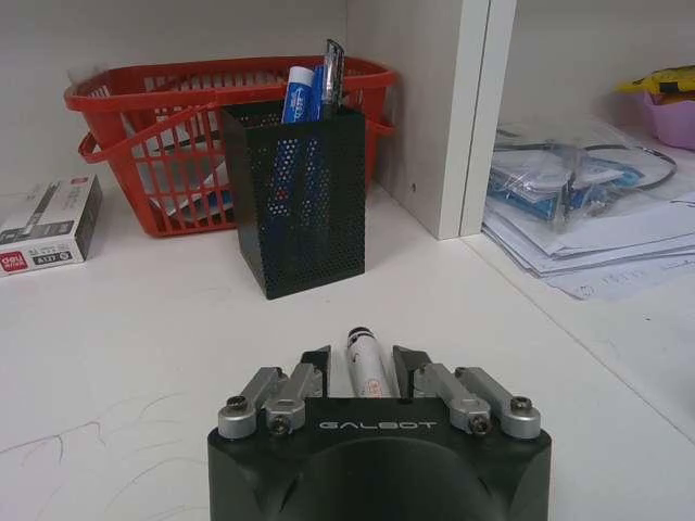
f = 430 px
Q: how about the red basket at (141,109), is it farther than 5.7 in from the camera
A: yes
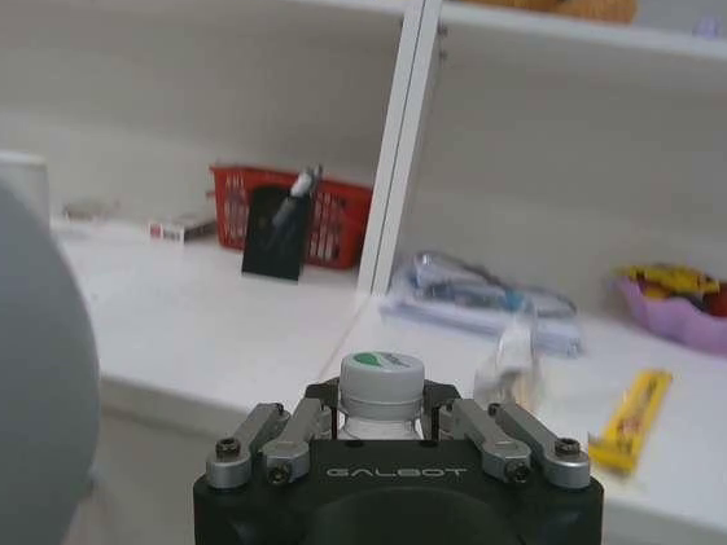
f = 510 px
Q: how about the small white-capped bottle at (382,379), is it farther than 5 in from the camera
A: yes
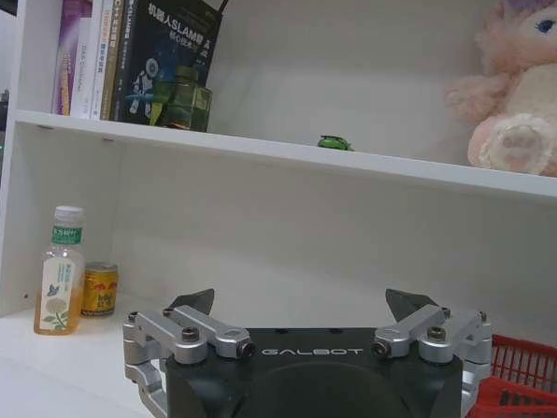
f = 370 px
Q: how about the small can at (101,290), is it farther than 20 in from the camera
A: yes
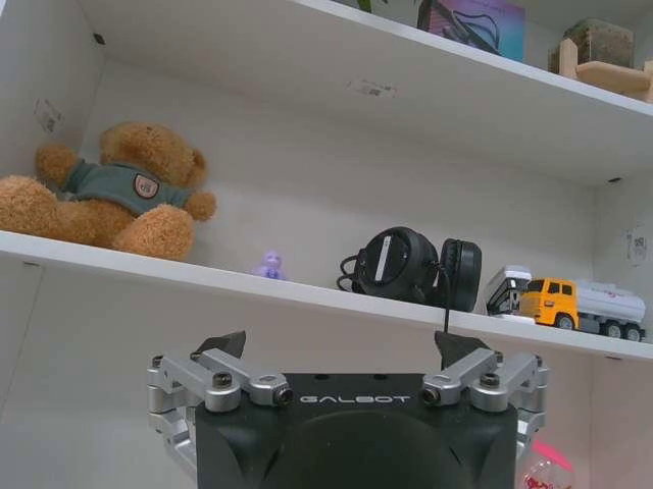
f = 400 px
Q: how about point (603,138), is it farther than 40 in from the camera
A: no
